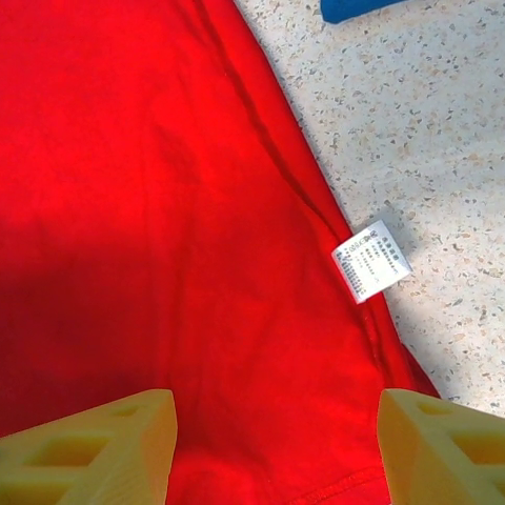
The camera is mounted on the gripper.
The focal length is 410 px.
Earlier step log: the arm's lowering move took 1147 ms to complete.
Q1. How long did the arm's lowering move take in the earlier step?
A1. 1147 ms

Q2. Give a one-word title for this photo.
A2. Fabric

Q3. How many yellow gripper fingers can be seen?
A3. There are two yellow gripper fingers.

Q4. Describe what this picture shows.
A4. A red piece of fabric with a white printed tag at its seam lies on a pale speckled surface, with yellow gripper fingers at the bottom and a bit of something blue at the top.

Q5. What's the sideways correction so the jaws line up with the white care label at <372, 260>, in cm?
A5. 4.9 centimeters to the right

